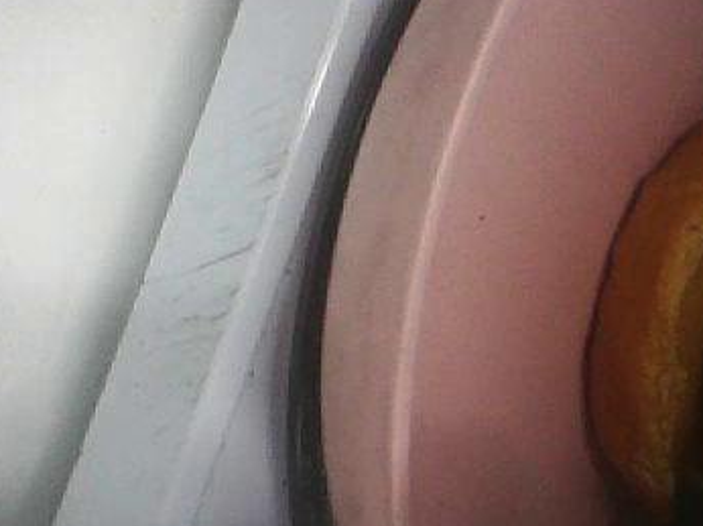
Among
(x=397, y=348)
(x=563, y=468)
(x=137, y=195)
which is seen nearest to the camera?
(x=397, y=348)

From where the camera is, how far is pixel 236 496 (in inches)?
6.99

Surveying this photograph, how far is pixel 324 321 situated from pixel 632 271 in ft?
0.251

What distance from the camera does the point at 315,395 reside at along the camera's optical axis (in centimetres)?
17.9

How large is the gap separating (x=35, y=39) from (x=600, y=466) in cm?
15.5

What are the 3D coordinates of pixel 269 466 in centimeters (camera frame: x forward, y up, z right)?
(18.1, -3.7, -1.5)

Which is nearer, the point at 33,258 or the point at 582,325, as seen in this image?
the point at 33,258

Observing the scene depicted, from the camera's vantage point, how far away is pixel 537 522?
0.227 meters

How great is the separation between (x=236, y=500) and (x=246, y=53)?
0.260ft

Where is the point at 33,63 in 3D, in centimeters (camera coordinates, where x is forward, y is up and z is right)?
(18.0, 3.5, -5.7)

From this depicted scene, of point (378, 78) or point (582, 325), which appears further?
point (582, 325)

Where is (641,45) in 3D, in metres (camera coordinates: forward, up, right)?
(0.218, 0.046, 0.061)

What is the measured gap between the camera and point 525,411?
0.722 feet

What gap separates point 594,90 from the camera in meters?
0.214

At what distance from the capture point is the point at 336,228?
0.175m

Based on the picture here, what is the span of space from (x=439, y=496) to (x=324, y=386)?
2.20 inches

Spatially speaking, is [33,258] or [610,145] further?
[610,145]

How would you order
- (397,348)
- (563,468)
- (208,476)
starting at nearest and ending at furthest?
(397,348), (208,476), (563,468)

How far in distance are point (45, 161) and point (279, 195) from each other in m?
0.050

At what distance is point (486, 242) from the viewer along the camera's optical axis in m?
0.203

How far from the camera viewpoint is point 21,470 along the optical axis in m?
0.197

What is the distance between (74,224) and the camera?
0.633 feet

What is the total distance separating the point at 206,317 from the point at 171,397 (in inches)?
0.59
